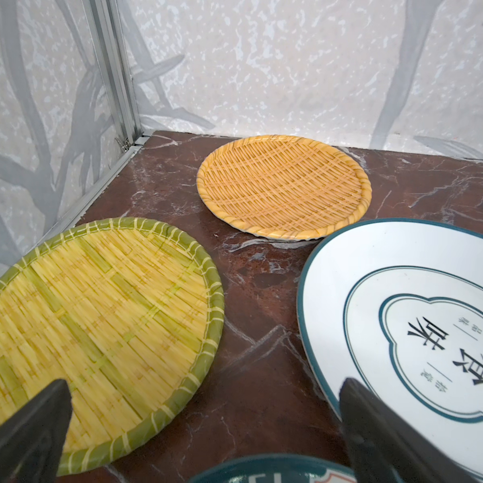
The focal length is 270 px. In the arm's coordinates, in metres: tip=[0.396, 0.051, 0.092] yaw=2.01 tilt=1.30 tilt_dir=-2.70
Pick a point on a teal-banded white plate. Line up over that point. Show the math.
Teal-banded white plate: pixel (433, 314)
Where the gripper would land: (211, 451)
Error right in the picture ≈ 0.162 m
Error up in the picture ≈ 0.072 m
Picture right, in the arm's axes = (cos(yaw), sin(yaw)) = (cos(2.01), sin(2.01)) = (-0.425, 0.905)
Picture up, in the arm's axes = (-sin(yaw), cos(yaw)) = (-0.905, -0.425)
Move = error right · picture right + error up · picture up = 0.162 · (-0.425, 0.905) + 0.072 · (-0.905, -0.425) = (-0.134, 0.116) m
New position = tip + move = (0.396, 0.051) + (-0.134, 0.116) = (0.262, 0.167) m
Distance to move = √((-0.134)² + 0.116²) = 0.177 m
Lined up already (within 0.02 m)? 0.177 ≥ 0.02, so no
